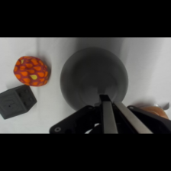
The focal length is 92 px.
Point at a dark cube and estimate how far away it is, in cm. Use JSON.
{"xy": [16, 101], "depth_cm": 19.8}
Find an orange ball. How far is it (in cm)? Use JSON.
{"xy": [31, 71], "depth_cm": 18.6}
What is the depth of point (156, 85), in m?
0.266
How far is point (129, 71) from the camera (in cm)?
24.8
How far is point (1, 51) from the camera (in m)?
0.211
